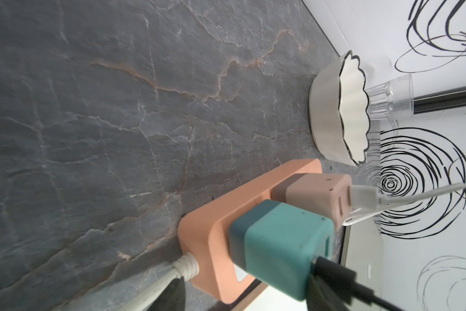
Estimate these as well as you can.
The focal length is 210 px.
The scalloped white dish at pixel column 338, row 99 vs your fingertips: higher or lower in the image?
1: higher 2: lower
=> 1: higher
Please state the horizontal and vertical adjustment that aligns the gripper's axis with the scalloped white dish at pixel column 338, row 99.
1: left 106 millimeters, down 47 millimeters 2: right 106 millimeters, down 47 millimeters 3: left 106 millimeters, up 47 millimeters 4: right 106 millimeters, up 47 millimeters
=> 4: right 106 millimeters, up 47 millimeters
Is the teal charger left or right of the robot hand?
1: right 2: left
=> 1: right
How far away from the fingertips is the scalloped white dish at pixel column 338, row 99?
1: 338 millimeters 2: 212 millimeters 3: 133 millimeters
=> 2: 212 millimeters
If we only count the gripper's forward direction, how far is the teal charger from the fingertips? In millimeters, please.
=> 15 millimeters
